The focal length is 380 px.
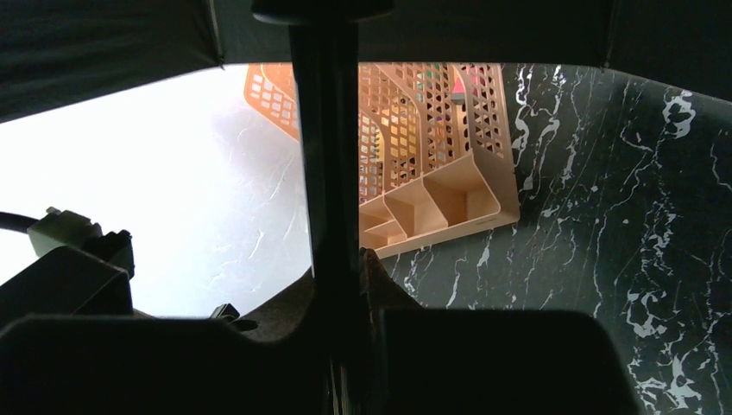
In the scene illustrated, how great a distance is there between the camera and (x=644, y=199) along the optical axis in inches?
14.30

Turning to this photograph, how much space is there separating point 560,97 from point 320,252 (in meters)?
0.47

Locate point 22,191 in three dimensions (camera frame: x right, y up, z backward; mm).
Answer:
(-515, 30, -554)

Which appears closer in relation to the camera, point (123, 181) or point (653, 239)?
point (653, 239)

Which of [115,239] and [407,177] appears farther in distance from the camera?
[407,177]

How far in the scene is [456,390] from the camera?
0.097ft

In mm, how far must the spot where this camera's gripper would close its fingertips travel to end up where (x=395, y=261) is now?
494

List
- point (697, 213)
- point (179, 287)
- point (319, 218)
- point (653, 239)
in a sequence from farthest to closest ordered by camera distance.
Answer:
1. point (179, 287)
2. point (653, 239)
3. point (697, 213)
4. point (319, 218)

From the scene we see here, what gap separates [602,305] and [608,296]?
1.1 centimetres

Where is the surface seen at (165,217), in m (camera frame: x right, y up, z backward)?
(-0.360, -0.011, -0.665)

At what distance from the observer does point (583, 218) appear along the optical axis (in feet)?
1.33

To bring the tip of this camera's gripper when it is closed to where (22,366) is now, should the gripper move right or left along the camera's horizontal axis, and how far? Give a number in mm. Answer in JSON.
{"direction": "left", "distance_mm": 21}

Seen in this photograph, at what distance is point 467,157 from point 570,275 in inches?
6.76

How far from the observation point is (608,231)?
0.38 m

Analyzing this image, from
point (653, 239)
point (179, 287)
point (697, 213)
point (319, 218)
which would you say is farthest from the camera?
point (179, 287)

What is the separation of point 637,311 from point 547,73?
0.31 m

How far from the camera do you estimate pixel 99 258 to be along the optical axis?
0.12 metres

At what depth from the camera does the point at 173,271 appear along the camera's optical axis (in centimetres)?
68.3

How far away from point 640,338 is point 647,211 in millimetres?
120

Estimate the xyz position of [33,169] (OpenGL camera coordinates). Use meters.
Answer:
(-0.503, 0.064, -0.558)

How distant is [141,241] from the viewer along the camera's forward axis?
2.129 ft

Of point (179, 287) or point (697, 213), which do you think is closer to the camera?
point (697, 213)

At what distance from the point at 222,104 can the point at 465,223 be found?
0.50 m

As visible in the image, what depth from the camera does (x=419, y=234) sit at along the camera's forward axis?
568 mm

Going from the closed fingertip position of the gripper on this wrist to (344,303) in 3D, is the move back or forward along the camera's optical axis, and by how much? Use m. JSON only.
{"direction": "back", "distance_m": 0.050}

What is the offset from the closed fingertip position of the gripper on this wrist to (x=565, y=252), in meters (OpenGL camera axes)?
(0.228, -0.028, -0.263)

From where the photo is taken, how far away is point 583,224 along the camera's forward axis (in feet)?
1.32
